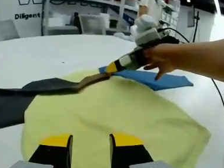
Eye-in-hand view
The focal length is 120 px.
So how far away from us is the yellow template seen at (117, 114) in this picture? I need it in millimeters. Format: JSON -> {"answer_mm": 248}
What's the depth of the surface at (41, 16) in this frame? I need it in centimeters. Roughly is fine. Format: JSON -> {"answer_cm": 190}
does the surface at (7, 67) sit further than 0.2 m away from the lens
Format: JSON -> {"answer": true}
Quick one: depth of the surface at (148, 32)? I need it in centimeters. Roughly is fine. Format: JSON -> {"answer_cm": 28}
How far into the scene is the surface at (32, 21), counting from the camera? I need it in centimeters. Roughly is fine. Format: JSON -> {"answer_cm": 184}
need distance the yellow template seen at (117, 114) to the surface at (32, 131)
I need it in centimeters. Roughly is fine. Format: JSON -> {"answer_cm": 16}
